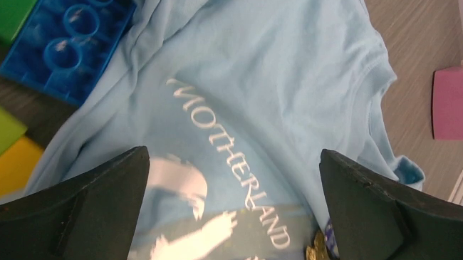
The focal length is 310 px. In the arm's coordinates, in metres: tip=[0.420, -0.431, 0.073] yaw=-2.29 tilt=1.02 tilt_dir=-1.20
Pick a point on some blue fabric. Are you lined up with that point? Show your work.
Blue fabric: at (248, 78)
Where the gripper would land if lowered vertically: (190, 146)
Gap right in the picture ~ 0.042 m
Gap up in the picture ~ 0.043 m
Picture right, in the arm's axes = (cos(yaw), sin(yaw)) = (cos(-2.29), sin(-2.29)) = (-0.659, -0.752)
Picture up, in the arm's axes = (-sin(yaw), cos(yaw)) = (0.752, -0.659)
Move = gap right * picture right + gap up * picture up = 0.042 * (-0.659, -0.752) + 0.043 * (0.752, -0.659) = (0.005, -0.060) m
New position = tip + move = (0.420, -0.431) + (0.005, -0.060) = (0.425, -0.491) m
Distance to move = sqrt(0.005**2 + (-0.060)**2) = 0.060 m
Lined up (within 0.02 m)? 0.060 >= 0.02, so no
